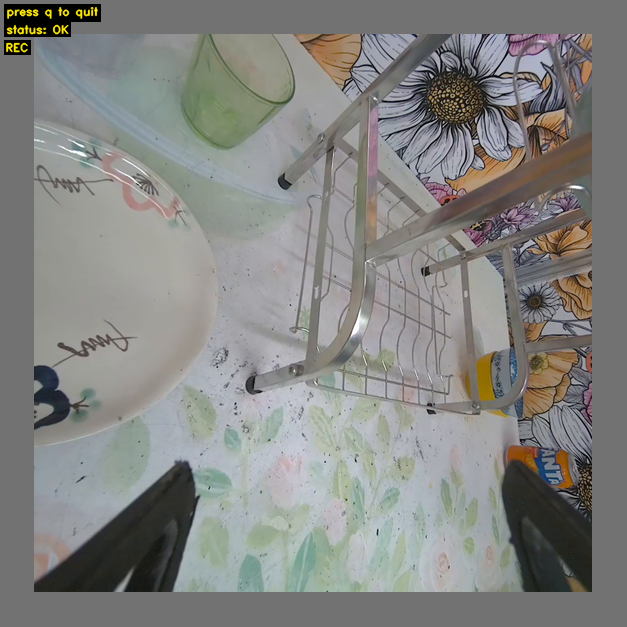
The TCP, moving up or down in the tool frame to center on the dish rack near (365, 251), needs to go two centimetres up.
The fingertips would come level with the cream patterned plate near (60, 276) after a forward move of fourteen centimetres.
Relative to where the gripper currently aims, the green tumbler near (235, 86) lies nine centimetres left and twelve centimetres up.
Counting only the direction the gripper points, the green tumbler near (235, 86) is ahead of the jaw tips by twenty-four centimetres.
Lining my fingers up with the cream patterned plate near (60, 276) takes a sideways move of nineteen centimetres left.
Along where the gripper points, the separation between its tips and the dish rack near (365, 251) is fifteen centimetres.
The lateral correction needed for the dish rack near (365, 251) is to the right.
